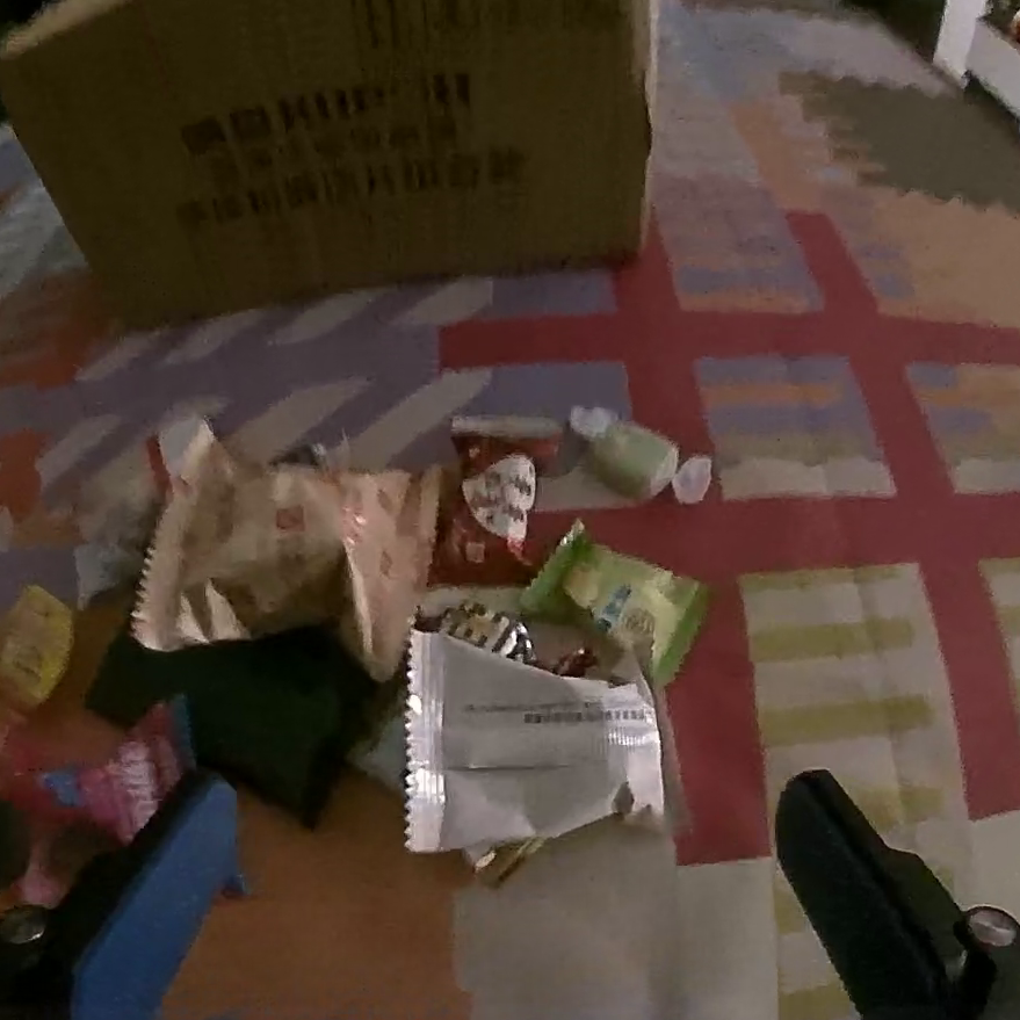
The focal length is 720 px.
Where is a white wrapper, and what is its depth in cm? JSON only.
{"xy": [512, 752], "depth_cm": 15.9}
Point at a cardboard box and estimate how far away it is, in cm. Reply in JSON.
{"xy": [390, 81], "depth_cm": 19.3}
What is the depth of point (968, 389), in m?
0.232
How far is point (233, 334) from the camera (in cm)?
27.7
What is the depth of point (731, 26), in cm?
42.7
